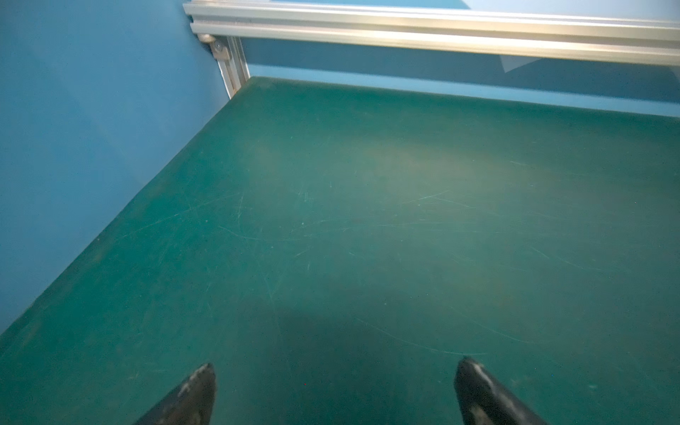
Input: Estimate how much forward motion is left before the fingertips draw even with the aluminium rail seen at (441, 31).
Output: Approximately 265 mm.
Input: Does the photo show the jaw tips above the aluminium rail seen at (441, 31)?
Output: No.
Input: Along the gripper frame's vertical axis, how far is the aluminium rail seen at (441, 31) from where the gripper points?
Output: Up 156 mm.
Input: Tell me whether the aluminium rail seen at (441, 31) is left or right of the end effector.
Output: Right.
